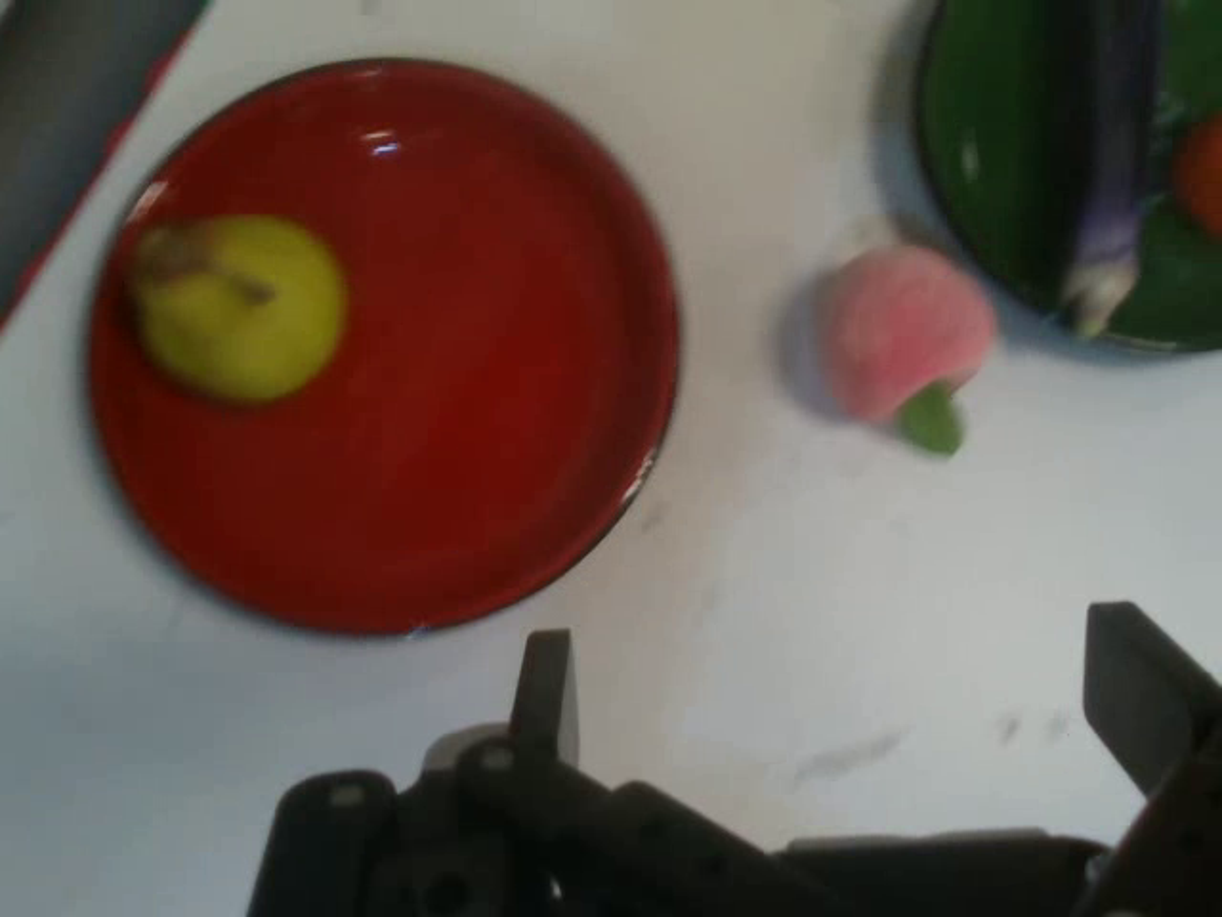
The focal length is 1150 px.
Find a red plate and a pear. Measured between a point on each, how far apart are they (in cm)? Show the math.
Red plate: at (440, 440), depth ≈ 49.7 cm
Pear: at (241, 304), depth ≈ 45.4 cm
Offset in the image plane ≈ 8.8 cm
Depth offset = 49.7 − 45.4 = 4.3 cm
Straight-line distance = √(offset in the image plane² + depth offset²) = √(8.8² + 4.3²) = 9.8 cm
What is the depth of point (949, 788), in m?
0.50
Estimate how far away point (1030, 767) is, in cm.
50.3
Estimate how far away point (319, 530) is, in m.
0.49
